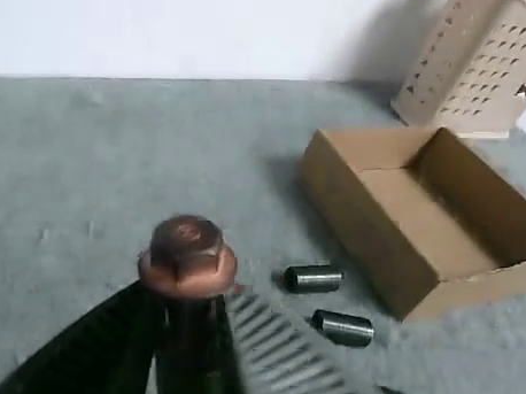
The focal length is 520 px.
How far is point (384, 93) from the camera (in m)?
0.626
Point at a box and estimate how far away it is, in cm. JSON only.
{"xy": [347, 195], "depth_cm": 38.2}
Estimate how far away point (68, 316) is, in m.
0.287
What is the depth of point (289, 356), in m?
0.090
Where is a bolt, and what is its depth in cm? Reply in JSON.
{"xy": [187, 254], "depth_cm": 10.4}
